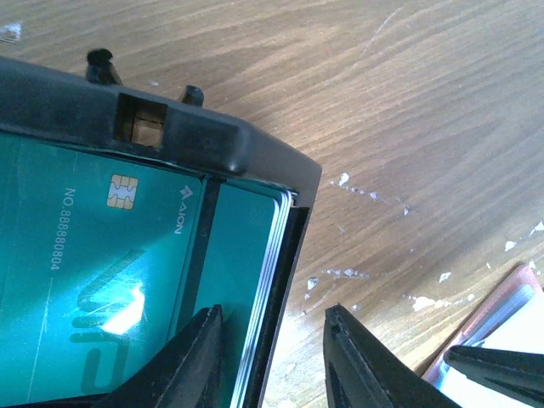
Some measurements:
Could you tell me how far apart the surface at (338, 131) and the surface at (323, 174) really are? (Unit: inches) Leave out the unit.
0.8
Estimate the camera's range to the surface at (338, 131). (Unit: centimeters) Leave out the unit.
14.6
